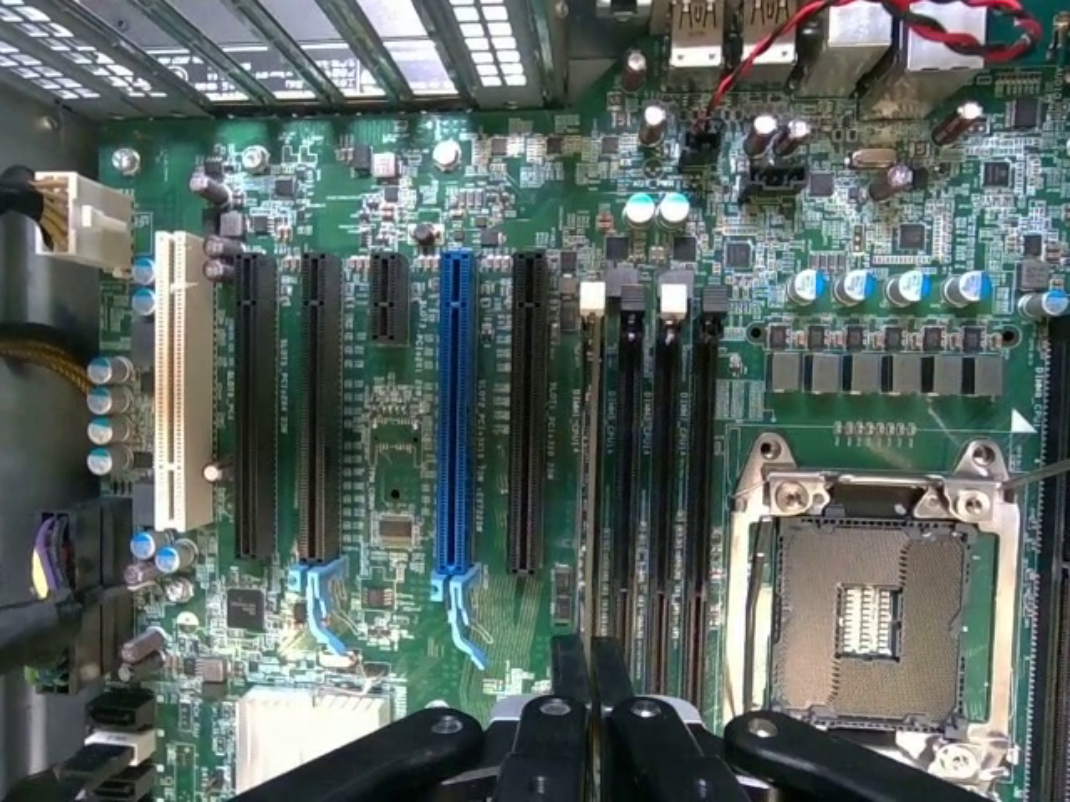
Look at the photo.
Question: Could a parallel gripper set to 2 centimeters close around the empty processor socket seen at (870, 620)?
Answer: no

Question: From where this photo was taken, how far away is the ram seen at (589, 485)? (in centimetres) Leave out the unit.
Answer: 18.6

